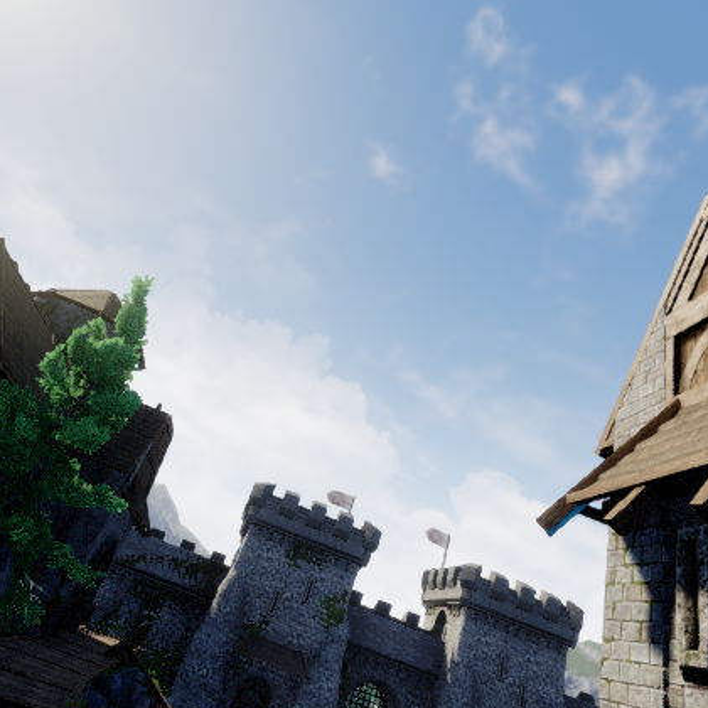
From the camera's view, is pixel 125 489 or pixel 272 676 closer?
pixel 125 489

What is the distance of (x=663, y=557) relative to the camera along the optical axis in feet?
18.7

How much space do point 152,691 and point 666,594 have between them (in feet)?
78.9

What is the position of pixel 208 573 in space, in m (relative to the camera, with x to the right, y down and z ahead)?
(-12.24, 18.21, 47.30)

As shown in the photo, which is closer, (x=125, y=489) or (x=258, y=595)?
(x=125, y=489)

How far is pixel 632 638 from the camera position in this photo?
5740 mm

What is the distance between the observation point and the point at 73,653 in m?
19.0

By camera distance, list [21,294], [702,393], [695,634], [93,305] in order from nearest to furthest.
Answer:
[695,634] < [702,393] < [21,294] < [93,305]

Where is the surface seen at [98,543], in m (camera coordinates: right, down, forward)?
(-10.09, 7.37, 22.21)

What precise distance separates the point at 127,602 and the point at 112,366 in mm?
37972

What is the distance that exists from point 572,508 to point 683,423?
4.97 ft

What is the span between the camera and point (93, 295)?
26244 mm

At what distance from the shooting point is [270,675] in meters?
43.3

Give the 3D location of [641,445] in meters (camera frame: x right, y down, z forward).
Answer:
(3.24, 1.01, 6.14)

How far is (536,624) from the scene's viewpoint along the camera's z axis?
49.0m

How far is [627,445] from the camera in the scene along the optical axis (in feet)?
20.7

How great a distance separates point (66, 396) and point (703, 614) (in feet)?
46.2

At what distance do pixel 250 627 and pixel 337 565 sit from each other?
8221mm

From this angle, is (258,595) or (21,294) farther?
(258,595)

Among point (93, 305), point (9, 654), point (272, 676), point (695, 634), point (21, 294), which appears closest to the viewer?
point (695, 634)

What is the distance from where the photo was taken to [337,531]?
47657 mm

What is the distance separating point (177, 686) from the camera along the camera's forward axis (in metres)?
41.3

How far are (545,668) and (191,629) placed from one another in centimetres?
2989
